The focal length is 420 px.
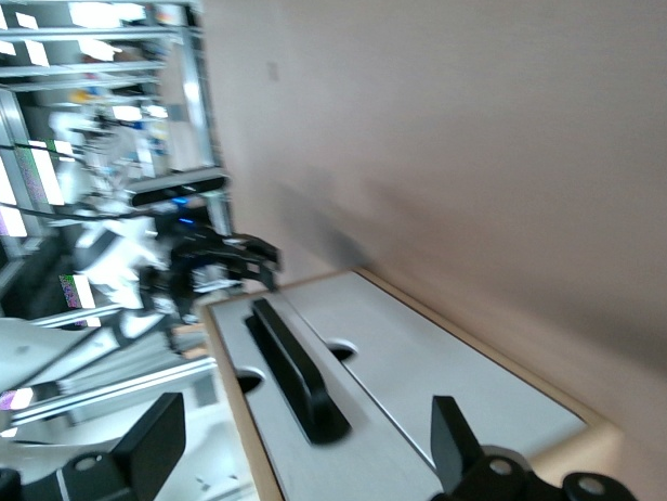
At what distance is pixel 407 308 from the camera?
0.408 m

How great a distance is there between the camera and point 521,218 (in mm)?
279

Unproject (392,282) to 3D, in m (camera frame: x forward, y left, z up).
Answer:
(0.466, -0.066, -0.035)

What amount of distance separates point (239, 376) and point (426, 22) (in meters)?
0.313

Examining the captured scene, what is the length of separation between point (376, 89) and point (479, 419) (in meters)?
0.306

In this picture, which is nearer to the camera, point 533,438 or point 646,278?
point 646,278

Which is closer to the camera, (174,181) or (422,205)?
(422,205)

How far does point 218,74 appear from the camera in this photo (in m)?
1.066

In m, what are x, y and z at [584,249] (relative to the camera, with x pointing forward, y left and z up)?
(0.242, -0.147, 0.000)

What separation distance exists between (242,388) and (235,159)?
88.5 cm

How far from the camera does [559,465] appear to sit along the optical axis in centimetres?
22.6

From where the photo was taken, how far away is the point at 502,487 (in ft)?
0.316

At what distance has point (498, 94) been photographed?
273 millimetres

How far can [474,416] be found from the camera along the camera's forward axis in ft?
0.851

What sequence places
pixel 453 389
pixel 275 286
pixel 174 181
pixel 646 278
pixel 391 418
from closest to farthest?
1. pixel 646 278
2. pixel 391 418
3. pixel 453 389
4. pixel 275 286
5. pixel 174 181

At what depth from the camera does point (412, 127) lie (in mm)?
369

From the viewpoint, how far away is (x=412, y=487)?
0.216 metres

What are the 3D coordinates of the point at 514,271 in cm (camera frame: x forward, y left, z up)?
(29.5, -12.9, -1.5)

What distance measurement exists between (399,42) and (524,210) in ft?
0.615

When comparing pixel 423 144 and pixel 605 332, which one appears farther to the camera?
pixel 423 144

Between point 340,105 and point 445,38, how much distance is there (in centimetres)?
19.7

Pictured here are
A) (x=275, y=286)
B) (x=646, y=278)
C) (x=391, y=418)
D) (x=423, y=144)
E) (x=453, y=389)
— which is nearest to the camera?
(x=646, y=278)

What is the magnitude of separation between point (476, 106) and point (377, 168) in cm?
15.8
